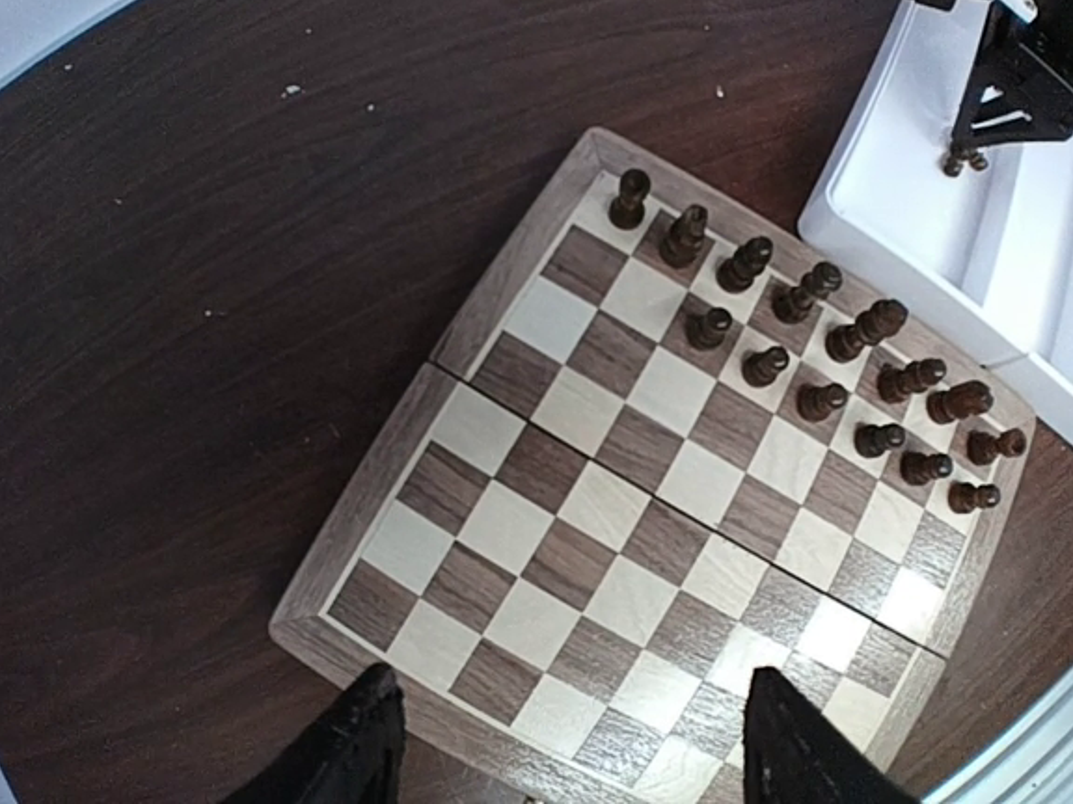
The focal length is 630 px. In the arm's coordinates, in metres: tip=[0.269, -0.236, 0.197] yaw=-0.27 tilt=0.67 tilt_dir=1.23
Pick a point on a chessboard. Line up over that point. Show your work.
Chessboard: at (591, 525)
Where the gripper would land: (554, 599)
Gap right in the picture ≈ 0.015 m
Gap up in the picture ≈ 0.031 m
Picture right, in the arm's axes = (cos(yaw), sin(yaw)) = (cos(-0.27), sin(-0.27)) = (0.964, -0.267)
Picture up, in the arm's axes = (-sin(yaw), cos(yaw)) = (0.267, 0.964)
Move = gap right * picture right + gap up * picture up = 0.015 * (0.964, -0.267) + 0.031 * (0.267, 0.964) = (0.023, 0.026) m
Goal = tip + move = (0.269, -0.236) + (0.023, 0.026) = (0.292, -0.210) m
Distance to move = sqrt(0.023^2 + 0.026^2) = 0.035 m
Already lined up (within 0.02 m)? 0.035 >= 0.02, so no
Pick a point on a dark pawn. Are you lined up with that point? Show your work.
Dark pawn: at (628, 209)
Where the gripper would land: (554, 599)
Gap right in the picture ≈ 0.031 m
Gap up in the picture ≈ 0.167 m
Picture right, in the arm's axes = (cos(yaw), sin(yaw)) = (cos(-0.27), sin(-0.27)) = (0.964, -0.267)
Picture up, in the arm's axes = (-sin(yaw), cos(yaw)) = (0.267, 0.964)
Move = gap right * picture right + gap up * picture up = 0.031 * (0.964, -0.267) + 0.167 * (0.267, 0.964) = (0.074, 0.153) m
Goal = tip + move = (0.269, -0.236) + (0.074, 0.153) = (0.343, -0.083) m
Distance to move = sqrt(0.074^2 + 0.153^2) = 0.170 m
Lined up (within 0.02 m)? 0.170 >= 0.02, so no
